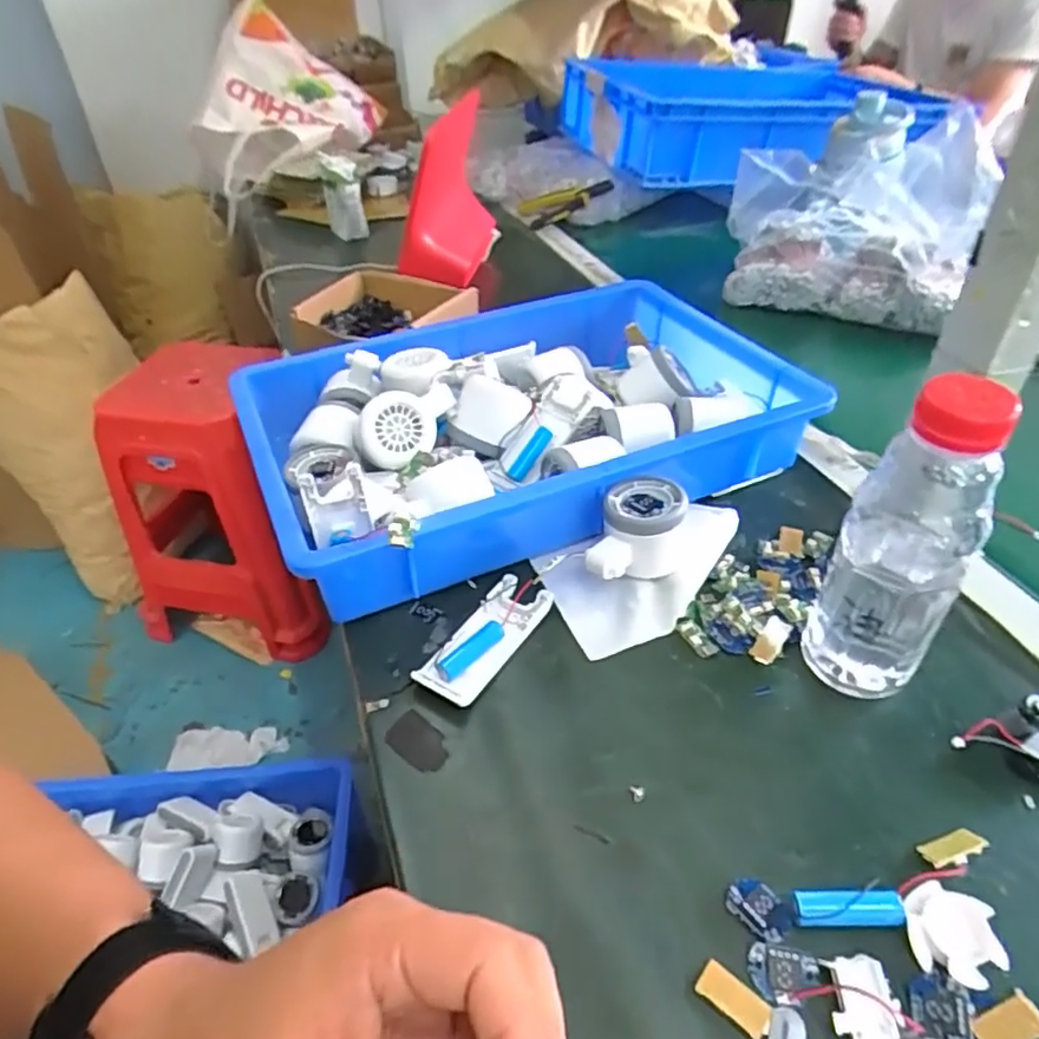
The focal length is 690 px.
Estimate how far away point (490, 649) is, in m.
0.446
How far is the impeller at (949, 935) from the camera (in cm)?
32.0
